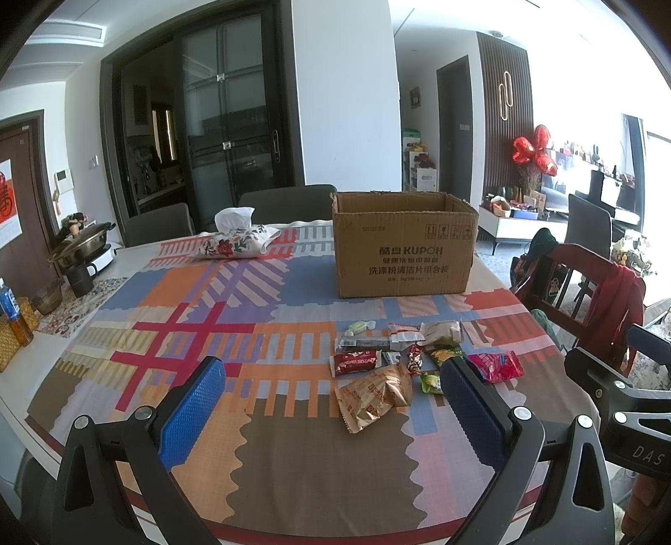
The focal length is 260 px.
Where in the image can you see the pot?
(84, 244)

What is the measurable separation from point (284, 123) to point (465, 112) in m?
2.297

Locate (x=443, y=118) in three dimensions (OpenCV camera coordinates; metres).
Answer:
(1.496, -2.157, 2.931)

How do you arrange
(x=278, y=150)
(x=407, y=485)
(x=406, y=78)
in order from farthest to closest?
(x=406, y=78)
(x=278, y=150)
(x=407, y=485)

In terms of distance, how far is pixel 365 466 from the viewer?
0.195 metres

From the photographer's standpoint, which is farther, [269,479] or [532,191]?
[532,191]

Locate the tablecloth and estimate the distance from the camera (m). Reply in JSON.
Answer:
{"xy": [272, 441], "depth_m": 0.222}

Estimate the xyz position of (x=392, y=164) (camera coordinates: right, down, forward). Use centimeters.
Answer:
(35.0, -67.1, 148.9)

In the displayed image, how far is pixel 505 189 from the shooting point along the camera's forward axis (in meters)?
2.155

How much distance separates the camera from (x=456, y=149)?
9.342ft

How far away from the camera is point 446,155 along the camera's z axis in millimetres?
3152

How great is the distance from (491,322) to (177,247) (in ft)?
2.805

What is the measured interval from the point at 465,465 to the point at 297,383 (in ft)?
0.699

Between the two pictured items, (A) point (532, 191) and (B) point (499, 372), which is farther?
(A) point (532, 191)

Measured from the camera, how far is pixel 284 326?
39.0cm

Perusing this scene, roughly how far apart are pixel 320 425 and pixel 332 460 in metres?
0.044

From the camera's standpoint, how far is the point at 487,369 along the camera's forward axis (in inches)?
9.88

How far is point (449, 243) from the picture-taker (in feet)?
1.256

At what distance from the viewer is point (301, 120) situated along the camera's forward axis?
1337mm
